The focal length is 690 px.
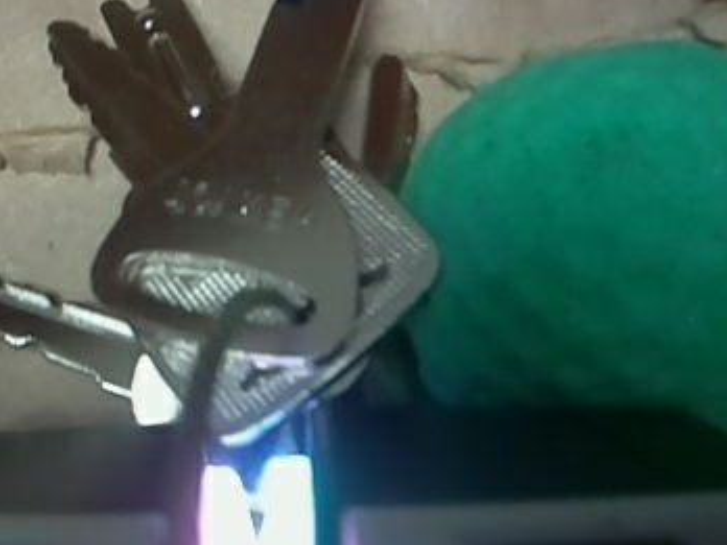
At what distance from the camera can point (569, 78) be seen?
0.202 ft

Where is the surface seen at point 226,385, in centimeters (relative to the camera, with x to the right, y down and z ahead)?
(-1.1, 1.0, 5.9)

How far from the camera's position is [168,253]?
2.36 inches

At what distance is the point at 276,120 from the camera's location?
64mm

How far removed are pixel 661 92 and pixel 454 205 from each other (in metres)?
0.019

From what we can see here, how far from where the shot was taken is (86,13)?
0.239ft

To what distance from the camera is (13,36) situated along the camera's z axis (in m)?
0.071

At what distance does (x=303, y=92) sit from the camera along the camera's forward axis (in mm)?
65

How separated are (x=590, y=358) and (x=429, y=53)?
0.039 meters

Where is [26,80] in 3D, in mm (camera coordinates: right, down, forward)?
(-38, -22, 72)

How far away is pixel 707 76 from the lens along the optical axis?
0.060m

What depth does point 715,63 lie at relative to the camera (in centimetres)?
6.2

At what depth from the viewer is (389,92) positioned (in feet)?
0.247

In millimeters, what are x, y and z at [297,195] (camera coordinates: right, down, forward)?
(-6, -7, 62)

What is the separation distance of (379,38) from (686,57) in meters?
0.032

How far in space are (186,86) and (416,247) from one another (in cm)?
3.1

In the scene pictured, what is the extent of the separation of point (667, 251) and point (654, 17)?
38 millimetres

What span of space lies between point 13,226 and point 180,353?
1.12 inches
